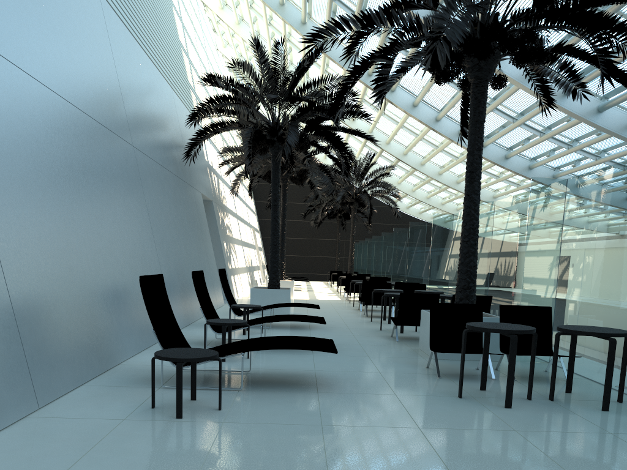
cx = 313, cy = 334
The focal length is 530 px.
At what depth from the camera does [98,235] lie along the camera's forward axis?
6760 millimetres

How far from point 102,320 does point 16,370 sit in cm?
204

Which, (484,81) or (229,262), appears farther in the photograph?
(229,262)

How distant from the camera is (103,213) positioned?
7.08m

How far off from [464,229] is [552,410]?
147 inches

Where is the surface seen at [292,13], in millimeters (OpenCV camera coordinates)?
(-710, -11121, 18478)

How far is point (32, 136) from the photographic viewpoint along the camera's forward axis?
545cm

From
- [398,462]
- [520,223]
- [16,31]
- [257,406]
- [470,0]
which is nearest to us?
[398,462]

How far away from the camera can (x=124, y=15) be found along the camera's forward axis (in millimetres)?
10249

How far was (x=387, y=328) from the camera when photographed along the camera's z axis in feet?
37.3

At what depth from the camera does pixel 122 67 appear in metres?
9.39

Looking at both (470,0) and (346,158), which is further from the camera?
(346,158)

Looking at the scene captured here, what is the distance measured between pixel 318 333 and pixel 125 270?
393 cm

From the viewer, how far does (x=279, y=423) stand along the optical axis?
4472mm

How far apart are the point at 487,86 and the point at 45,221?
6.32 m

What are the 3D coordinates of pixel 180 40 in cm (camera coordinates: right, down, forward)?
(-419, -925, 1681)

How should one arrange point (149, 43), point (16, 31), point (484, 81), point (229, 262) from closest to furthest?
point (16, 31)
point (484, 81)
point (149, 43)
point (229, 262)

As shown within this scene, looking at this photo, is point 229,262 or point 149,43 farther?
point 229,262

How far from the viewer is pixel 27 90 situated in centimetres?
554

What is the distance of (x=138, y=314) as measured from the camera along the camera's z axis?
774cm

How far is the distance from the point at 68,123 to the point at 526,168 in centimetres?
1710

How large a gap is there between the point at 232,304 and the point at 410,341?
12.2ft

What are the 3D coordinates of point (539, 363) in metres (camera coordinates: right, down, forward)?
(3.30, 0.43, 7.79)
